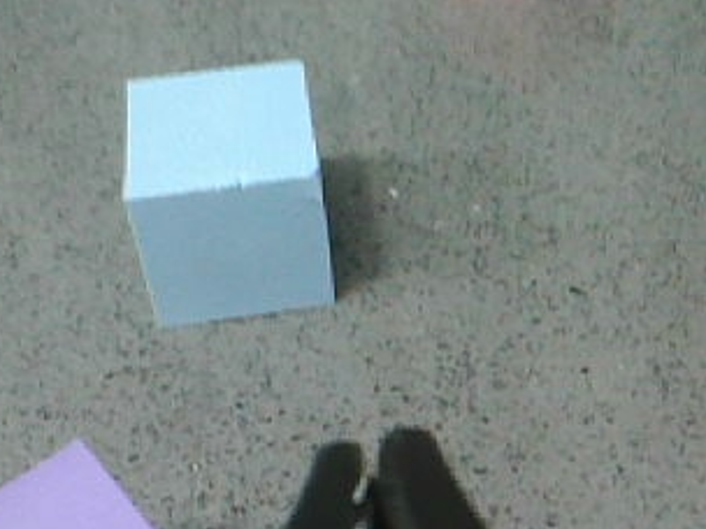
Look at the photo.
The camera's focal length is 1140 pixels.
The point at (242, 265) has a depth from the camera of 0.37 m.
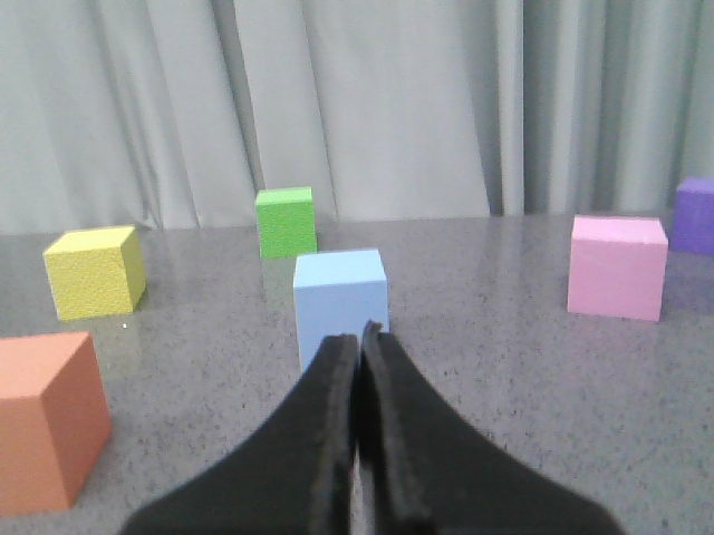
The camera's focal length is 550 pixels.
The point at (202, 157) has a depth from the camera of 0.69 m.
